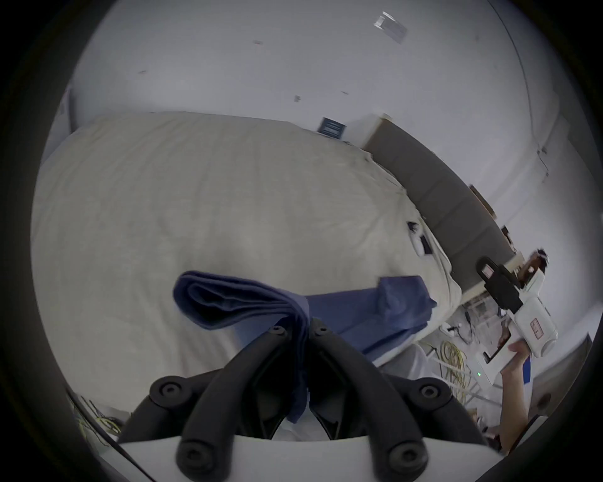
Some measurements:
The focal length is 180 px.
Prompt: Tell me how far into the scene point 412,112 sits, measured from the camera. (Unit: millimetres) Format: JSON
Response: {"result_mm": 979}

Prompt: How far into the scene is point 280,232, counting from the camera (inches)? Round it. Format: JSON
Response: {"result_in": 16}

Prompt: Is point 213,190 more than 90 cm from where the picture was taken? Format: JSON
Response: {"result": false}

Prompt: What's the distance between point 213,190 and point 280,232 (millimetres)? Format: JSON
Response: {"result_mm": 201}

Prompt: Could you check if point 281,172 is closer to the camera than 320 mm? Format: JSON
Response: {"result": false}

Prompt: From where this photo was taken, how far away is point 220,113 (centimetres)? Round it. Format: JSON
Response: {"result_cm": 80}

